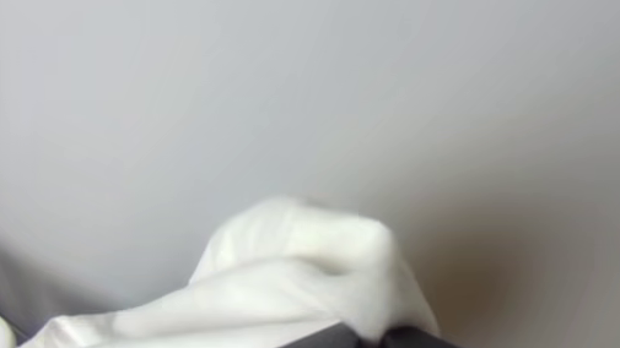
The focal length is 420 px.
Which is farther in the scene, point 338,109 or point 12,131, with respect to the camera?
point 12,131

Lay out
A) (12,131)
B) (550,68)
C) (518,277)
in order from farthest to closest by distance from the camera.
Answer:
(12,131)
(518,277)
(550,68)

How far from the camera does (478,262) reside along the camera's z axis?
17.33 inches

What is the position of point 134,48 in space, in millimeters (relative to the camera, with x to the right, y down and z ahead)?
(-200, -144, 436)

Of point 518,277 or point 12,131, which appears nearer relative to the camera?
point 518,277

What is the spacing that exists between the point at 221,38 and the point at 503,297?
0.430 m

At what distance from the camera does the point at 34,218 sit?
58.8cm

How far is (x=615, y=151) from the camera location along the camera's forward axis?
35.1 cm

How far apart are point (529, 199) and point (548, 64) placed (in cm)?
14.3

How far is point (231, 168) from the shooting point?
46.6 cm

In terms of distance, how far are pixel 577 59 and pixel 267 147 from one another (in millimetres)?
325

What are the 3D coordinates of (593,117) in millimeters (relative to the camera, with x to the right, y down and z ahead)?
(274, -64, 346)

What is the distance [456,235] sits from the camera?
434 millimetres

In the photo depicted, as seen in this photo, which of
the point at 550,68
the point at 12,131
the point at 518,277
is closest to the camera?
the point at 550,68

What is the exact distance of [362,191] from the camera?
439mm

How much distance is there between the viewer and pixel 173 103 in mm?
451

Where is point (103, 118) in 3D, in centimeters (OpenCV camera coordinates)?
(-25.8, -7.4, 48.2)

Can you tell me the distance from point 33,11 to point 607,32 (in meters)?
0.664

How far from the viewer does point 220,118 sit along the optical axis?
1.461 feet

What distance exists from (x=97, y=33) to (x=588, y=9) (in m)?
0.521

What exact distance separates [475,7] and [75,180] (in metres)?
0.537

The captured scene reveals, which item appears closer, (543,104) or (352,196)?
(543,104)

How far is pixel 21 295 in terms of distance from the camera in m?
0.692
